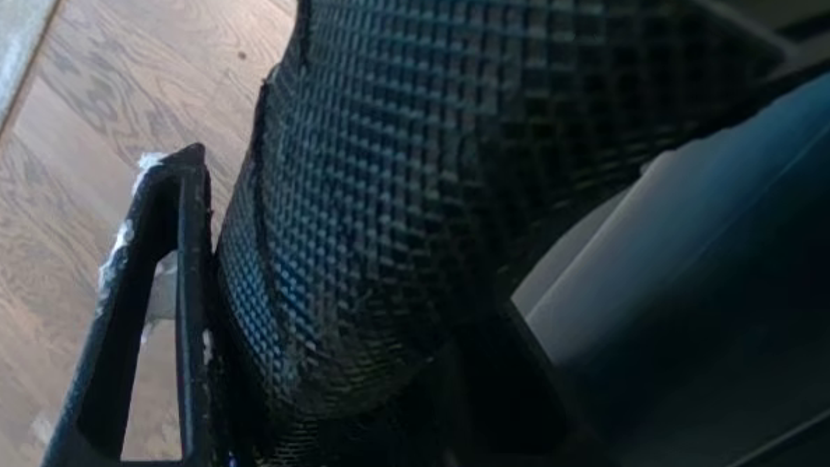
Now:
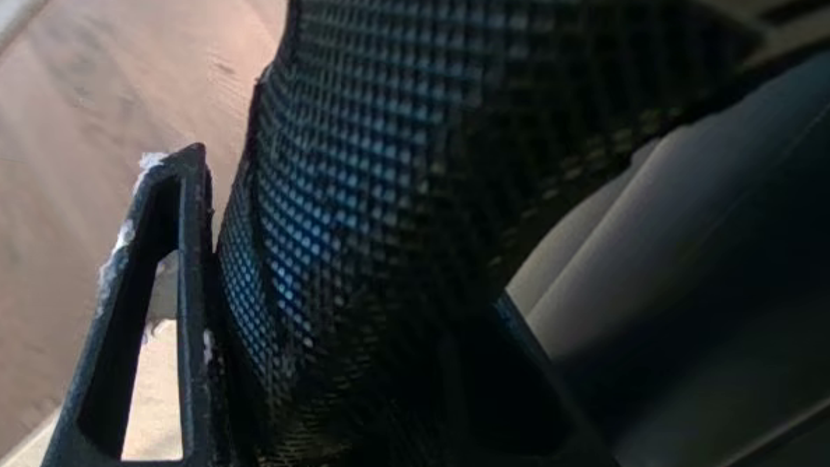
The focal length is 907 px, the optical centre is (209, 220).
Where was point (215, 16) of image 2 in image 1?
[215, 3]
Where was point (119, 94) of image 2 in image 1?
[144, 108]
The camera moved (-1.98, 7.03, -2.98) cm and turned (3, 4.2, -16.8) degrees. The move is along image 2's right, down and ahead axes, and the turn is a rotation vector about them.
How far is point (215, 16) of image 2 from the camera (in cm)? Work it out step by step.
In image 1: (215, 3)
Lens distortion: small
With the camera's turn undone = (215, 3) rotated by (-3, -4.2, 16.8) degrees = (205, 53)
Shift in y = 53 − 16 = 37 px
Pixels from centre = 53 − 220 = -167 px
Depth = (focal length × move down − pixels from centre × move ahead) / shift = (907 × 7.03 − (-167) × (-2.98)) / 37 = (6376.21 − 497.66) / 37 = 5878.55 / 37 = 158.9 cm
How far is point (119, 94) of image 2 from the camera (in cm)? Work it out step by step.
In image 1: (144, 108)
Lens distortion: small
With the camera's turn undone = (144, 108) rotated by (-3, -4.2, 16.8) degrees = (107, 131)
Shift in y = 131 − 94 = 37 px
Pixels from centre = 131 − 220 = -89 px
Depth = (focal length × move down − pixels from centre × move ahead) / shift = (907 × 7.03 − (-89) × (-2.98)) / 37 = (6376.21 − 265.22) / 37 = 6110.99 / 37 = 165.2 cm
